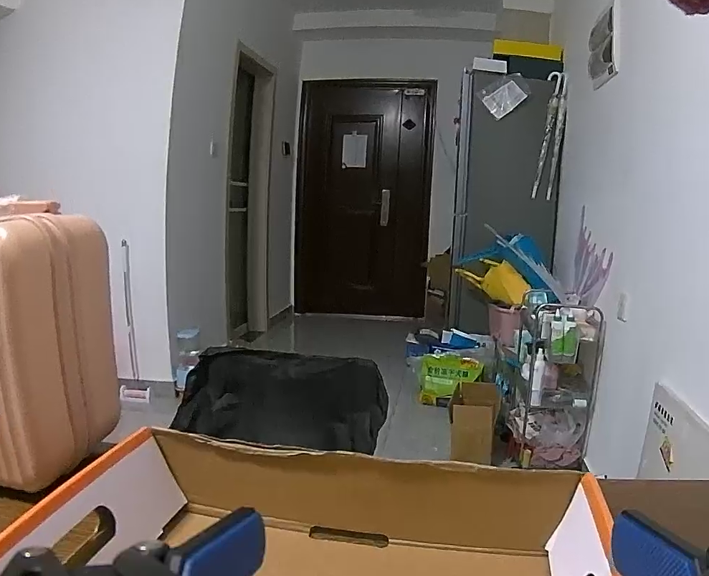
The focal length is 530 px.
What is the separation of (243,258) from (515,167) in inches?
82.88

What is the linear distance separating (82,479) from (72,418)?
133 millimetres

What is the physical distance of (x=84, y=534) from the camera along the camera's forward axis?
0.300 metres

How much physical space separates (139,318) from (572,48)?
2699 mm

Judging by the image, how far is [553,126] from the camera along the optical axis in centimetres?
268.9

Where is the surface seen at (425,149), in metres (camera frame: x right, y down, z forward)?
(0.586, -1.229, 4.574)

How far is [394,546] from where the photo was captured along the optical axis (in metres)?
0.348

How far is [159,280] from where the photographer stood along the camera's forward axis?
268.3 cm

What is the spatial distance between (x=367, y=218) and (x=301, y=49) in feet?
5.652

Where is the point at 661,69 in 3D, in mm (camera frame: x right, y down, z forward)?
(856, -695, 1299)

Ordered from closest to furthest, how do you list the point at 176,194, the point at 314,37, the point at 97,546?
the point at 97,546
the point at 176,194
the point at 314,37

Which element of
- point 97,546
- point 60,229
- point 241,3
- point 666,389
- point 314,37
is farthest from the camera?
point 314,37

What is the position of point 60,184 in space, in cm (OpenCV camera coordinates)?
(-168.2, -65.2, 268.4)

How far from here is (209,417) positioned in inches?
48.04

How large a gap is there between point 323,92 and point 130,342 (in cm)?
291.8

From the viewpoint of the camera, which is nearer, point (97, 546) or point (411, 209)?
point (97, 546)

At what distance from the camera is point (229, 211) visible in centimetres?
361.9

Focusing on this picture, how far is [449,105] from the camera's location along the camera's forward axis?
14.643 ft

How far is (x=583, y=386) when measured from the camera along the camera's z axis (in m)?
1.821

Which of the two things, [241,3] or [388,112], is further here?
[388,112]

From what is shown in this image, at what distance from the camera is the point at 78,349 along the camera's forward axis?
432 millimetres

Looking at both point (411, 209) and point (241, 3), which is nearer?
point (241, 3)

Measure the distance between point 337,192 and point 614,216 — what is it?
10.608 ft
